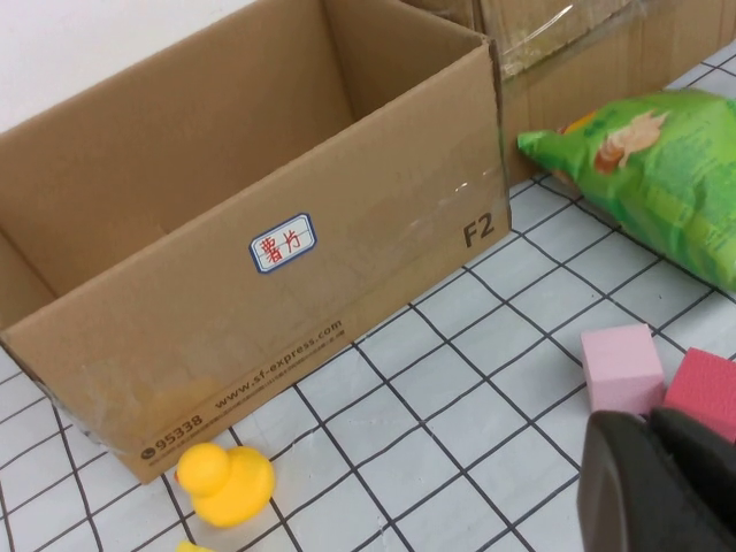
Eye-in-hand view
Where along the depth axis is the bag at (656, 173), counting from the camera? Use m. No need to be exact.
0.43 m.

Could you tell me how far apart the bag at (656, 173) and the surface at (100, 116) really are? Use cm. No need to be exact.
Estimated: 38 cm.

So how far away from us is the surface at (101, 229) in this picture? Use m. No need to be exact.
0.55 m or so.

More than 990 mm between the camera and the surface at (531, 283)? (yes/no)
no

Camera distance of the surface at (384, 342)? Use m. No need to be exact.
Approximately 0.47 m.

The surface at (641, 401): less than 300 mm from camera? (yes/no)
no

